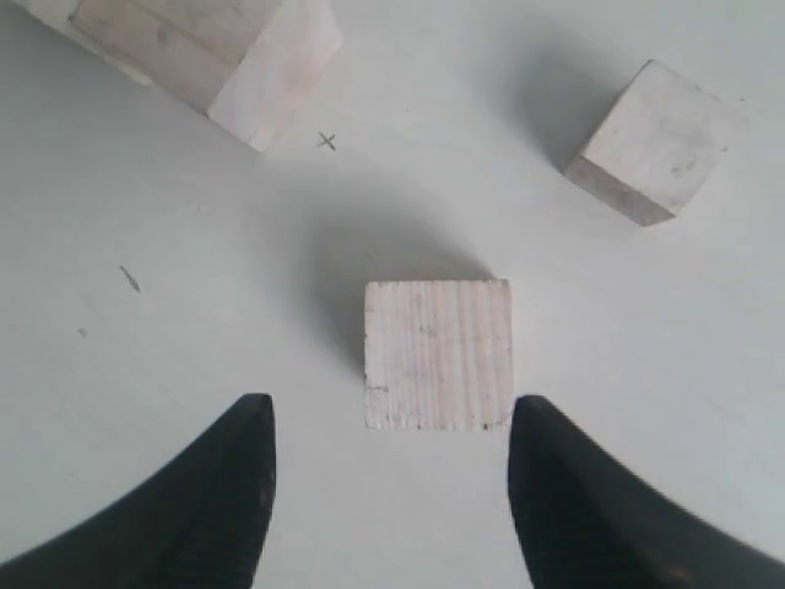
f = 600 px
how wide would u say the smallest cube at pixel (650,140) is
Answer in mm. 38 millimeters.
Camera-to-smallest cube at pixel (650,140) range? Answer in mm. 204 millimeters.
